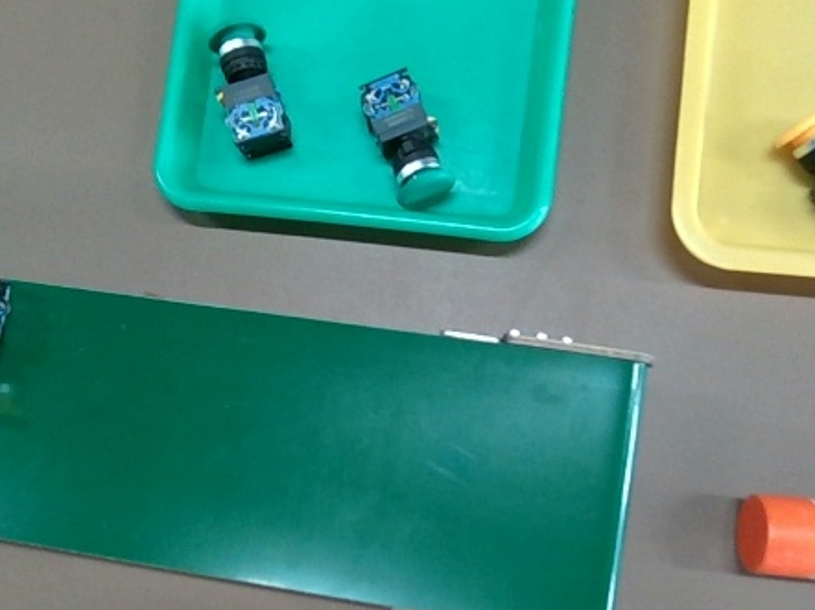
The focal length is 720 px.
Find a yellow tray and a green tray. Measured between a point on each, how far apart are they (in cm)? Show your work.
Yellow tray: pixel (788, 37), depth: about 44.5 cm
Green tray: pixel (480, 32), depth: about 46.5 cm
Gap across the image: about 19.2 cm
Depth gap = 46.5 - 44.5 = 2.0 cm
Distance = sqrt(gap across the image^2 + depth gap^2) = sqrt(19.2^2 + 2.0^2) = 19.3 cm
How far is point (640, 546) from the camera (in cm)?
44.1
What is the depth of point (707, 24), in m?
0.426
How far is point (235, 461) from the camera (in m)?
0.395
